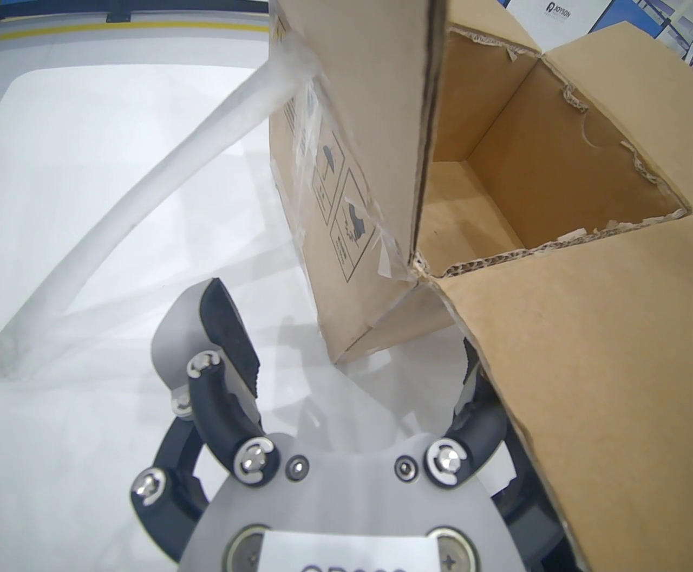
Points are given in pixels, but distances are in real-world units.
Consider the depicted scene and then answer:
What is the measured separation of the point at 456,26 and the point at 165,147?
0.34m

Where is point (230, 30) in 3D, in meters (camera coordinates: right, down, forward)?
(-0.785, -1.640, 1.534)

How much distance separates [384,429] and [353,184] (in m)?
0.19

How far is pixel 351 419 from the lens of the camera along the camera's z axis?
0.691ft

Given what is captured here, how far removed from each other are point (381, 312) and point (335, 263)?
5.5 centimetres

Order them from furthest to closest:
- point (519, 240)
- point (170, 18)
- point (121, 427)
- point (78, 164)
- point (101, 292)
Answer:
point (170, 18) → point (519, 240) → point (78, 164) → point (101, 292) → point (121, 427)

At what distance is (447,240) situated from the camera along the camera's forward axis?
0.32 m

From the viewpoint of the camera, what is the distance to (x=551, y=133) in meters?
0.29

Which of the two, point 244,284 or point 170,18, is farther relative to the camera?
point 170,18

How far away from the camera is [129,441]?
168 mm

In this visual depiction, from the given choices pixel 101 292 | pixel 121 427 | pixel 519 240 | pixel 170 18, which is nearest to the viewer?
pixel 121 427

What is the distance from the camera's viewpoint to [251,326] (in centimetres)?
22.4

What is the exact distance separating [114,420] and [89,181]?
0.759 ft

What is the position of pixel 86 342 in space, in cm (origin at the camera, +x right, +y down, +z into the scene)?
(-20.4, 4.2, 18.6)

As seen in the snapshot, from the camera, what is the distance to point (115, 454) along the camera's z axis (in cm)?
16.2

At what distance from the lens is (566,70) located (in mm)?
269

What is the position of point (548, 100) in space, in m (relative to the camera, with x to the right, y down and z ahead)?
(0.231, -0.221, 0.286)

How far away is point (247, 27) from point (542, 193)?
2238 millimetres

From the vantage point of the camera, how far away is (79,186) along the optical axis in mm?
235

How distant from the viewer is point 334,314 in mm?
189

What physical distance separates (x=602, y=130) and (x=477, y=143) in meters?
0.16

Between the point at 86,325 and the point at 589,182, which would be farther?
the point at 589,182
